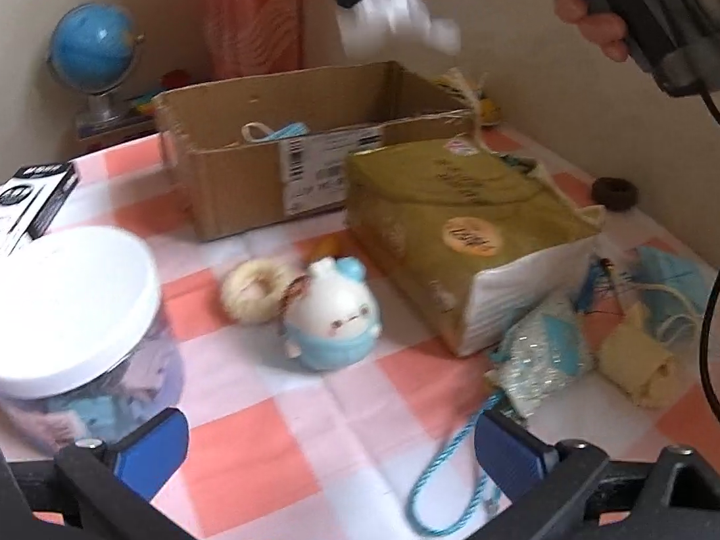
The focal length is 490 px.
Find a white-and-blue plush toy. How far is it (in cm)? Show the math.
Location: (334, 318)
Edge pixels: (323, 257), (338, 370)
Span in the image = √((338 - 323)² + (370 - 257)²) = 114 px
Physical span ≈ 5.4 cm
Depth = focal length × physical span / span in the image = 490 × 5.4 / 114 = 23.2 cm
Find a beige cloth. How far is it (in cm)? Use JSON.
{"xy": [636, 361], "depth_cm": 22.1}
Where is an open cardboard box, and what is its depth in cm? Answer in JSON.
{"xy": [238, 173], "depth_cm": 29.8}
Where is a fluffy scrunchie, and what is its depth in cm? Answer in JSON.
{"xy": [256, 289], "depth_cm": 28.1}
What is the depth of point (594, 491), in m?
0.08
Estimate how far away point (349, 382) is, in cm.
24.4
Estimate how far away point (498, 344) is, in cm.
26.1
